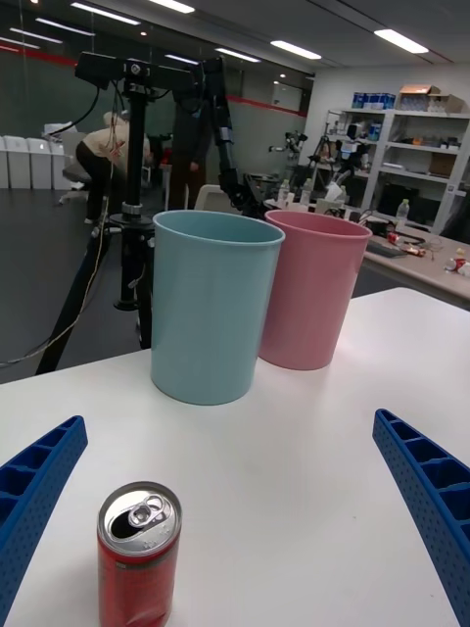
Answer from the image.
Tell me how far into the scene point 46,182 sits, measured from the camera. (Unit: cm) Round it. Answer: 586 centimetres.
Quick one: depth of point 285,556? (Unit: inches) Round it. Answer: 13 inches.
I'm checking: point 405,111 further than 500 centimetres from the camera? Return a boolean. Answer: True
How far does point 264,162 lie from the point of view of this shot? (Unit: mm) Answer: 7526 millimetres.
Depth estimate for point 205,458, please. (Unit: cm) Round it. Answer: 43 centimetres.
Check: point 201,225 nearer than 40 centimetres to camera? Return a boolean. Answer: False
